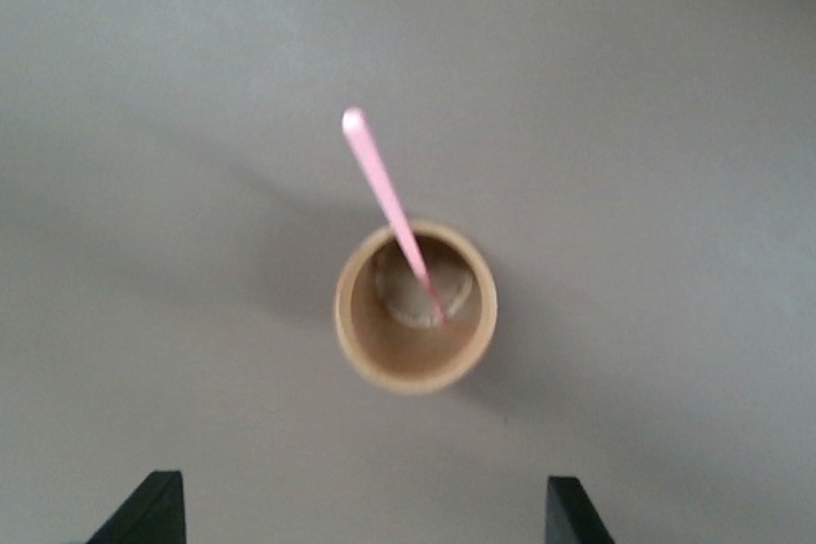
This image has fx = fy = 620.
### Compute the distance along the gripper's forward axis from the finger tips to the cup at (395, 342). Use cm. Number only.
21.6

